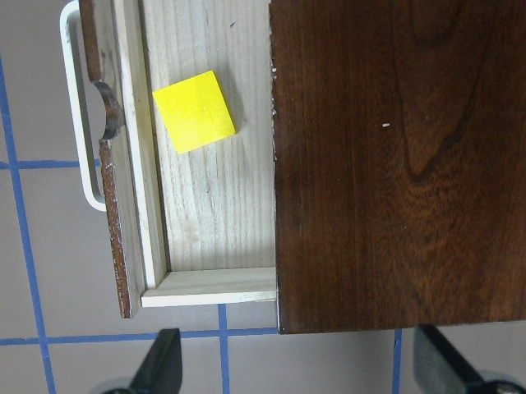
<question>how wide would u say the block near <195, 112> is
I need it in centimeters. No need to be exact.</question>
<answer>5</answer>
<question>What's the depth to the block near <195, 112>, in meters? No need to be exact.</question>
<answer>0.29</answer>
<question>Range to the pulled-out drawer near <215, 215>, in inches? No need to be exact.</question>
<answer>14</answer>
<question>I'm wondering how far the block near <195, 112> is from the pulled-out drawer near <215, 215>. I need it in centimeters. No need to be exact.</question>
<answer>11</answer>
